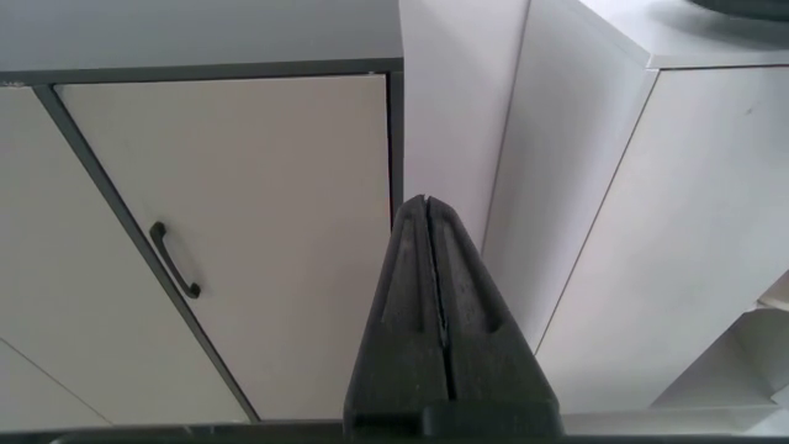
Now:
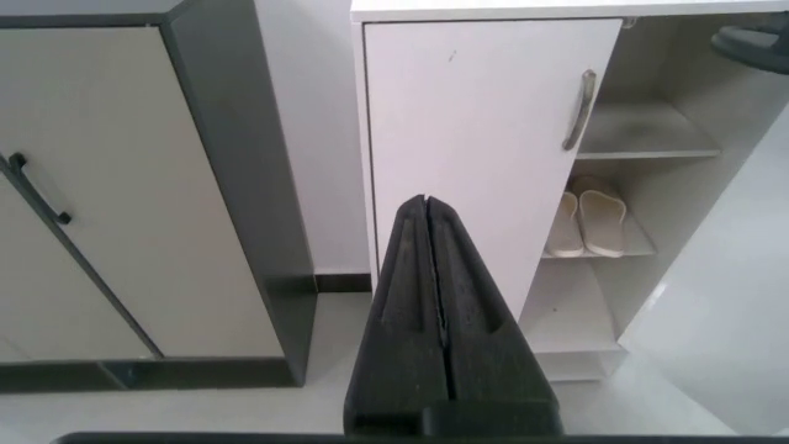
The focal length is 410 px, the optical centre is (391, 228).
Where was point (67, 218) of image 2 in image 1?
[196, 291]
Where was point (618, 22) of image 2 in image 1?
out of view
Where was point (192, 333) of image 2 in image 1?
[300, 399]
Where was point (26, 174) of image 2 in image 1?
[165, 244]
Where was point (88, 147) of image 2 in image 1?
[246, 215]
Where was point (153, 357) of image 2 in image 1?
[248, 420]
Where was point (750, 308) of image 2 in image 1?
out of view
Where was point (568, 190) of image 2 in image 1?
hidden
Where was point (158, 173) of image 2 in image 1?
[325, 243]
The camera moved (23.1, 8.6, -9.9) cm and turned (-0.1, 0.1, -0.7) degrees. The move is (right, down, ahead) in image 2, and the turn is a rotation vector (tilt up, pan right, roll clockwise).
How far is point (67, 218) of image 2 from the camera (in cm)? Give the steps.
In image 1: (196, 291)
Lens distortion: small
With the camera's turn undone = (196, 291) rotated by (0.1, -0.1, 0.7) degrees = (194, 288)
Disparity in x = 194 - 67 = 127 px
Pixels from centre = 194 - 391 = -197 px
Depth = (focal length * move right - pixels from centre * move ahead) / disparity = (410 * 23.1 - (-197) * (-9.9)) / 127 = (9471 - 1950.3) / 127 = 7520.7 / 127 = 59.2 cm
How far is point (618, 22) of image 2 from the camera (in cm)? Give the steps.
In image 1: out of view, so can't triangulate
Depth ~ 41.1 cm
